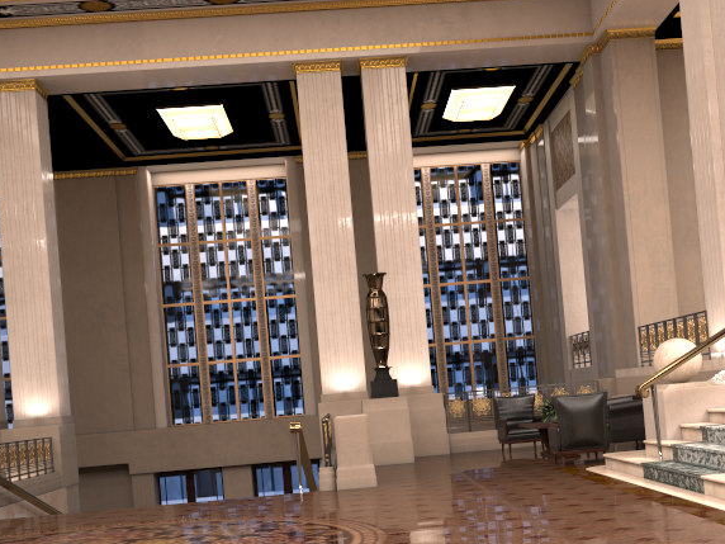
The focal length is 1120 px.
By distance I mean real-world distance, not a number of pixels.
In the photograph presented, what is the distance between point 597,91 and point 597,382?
4.68 meters

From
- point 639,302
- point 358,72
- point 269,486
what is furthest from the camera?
point 269,486

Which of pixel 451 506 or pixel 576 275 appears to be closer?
pixel 451 506

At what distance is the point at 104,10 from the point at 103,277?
7.96m

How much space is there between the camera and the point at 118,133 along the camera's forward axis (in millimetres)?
22349

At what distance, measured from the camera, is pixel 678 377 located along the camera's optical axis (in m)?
11.4

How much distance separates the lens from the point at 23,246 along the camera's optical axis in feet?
58.2

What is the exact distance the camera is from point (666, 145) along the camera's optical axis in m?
18.1

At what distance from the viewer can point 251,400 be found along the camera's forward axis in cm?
2481

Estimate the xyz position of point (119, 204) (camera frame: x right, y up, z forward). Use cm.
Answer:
(-522, 142, 2463)

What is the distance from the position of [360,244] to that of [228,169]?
3.46 meters

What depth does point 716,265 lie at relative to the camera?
41.4 ft

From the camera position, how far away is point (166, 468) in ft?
77.5

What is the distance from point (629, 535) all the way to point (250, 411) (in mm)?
18571

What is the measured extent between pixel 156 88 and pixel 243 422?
7.93 m

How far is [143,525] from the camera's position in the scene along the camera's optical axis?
400 inches

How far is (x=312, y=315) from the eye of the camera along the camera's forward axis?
962 inches

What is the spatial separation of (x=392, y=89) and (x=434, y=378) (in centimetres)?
870

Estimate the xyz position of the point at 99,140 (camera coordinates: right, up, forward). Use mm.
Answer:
(-5086, 2526, 22271)

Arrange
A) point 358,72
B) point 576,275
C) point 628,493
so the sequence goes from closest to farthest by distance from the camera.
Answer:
1. point 628,493
2. point 358,72
3. point 576,275

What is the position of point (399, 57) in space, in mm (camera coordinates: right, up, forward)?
(606, 3388, 18129)

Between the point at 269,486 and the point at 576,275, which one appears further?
the point at 269,486

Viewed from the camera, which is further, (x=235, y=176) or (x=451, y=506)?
(x=235, y=176)
